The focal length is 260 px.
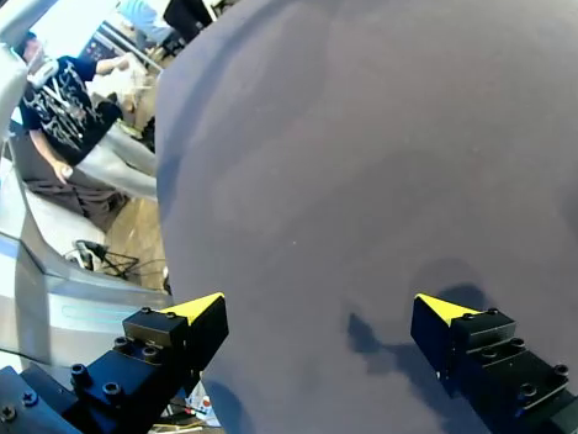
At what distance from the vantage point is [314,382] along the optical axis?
238mm

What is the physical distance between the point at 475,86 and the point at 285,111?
0.264 meters

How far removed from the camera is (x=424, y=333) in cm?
9.2

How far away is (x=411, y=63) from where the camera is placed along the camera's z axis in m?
0.269

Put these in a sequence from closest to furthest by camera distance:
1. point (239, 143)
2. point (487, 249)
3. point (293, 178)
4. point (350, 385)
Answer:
point (487, 249), point (350, 385), point (293, 178), point (239, 143)

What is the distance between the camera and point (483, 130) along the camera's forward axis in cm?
20.5

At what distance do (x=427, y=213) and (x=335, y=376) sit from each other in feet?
0.624

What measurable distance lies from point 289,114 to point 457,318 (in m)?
0.343

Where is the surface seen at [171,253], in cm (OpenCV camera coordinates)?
(-20.6, 6.4, 41.9)

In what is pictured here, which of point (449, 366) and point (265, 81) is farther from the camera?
point (265, 81)

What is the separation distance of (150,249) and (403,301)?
210.4 centimetres

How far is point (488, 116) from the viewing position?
0.203 meters

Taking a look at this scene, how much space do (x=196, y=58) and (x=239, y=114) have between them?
0.418 meters

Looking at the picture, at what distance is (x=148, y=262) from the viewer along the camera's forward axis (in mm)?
1887

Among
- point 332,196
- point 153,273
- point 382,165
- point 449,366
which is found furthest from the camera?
point 153,273

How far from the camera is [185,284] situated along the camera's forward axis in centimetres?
38.1

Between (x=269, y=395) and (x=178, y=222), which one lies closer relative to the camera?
(x=269, y=395)

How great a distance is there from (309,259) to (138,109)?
420.9cm

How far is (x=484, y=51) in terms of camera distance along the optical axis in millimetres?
213

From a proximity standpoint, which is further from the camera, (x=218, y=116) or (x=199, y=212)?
(x=218, y=116)

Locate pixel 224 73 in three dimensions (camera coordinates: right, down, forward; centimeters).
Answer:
(-15.0, -31.3, 49.9)

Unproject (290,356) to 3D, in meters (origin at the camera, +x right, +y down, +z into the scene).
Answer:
(-0.002, 0.157, 0.261)

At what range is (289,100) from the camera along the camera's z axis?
36.2 cm
